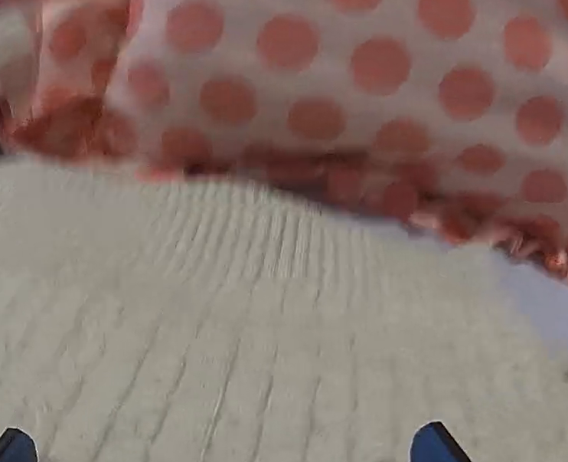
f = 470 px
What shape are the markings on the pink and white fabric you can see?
They are round dots.
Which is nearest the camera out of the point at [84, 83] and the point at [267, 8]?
the point at [267, 8]
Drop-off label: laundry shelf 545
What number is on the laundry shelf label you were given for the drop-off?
545
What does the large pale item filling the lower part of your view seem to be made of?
Soft, ribbed or quilted fabric
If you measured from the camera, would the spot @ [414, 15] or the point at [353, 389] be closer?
the point at [353, 389]
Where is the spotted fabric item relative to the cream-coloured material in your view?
Next to it, just beyond its far edge
